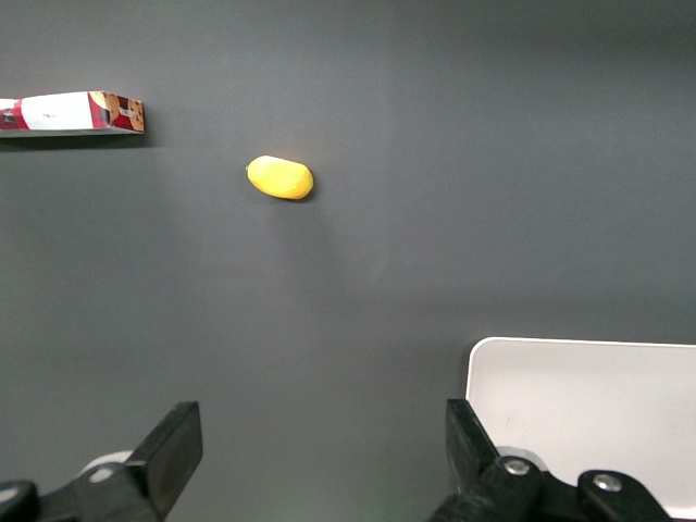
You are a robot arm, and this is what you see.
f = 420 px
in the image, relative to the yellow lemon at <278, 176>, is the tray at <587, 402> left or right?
right

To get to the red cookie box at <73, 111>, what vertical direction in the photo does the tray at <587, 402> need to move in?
up

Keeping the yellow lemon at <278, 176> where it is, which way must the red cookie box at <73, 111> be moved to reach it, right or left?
right

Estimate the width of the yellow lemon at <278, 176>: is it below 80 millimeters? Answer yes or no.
yes

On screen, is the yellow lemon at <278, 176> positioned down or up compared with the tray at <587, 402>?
up

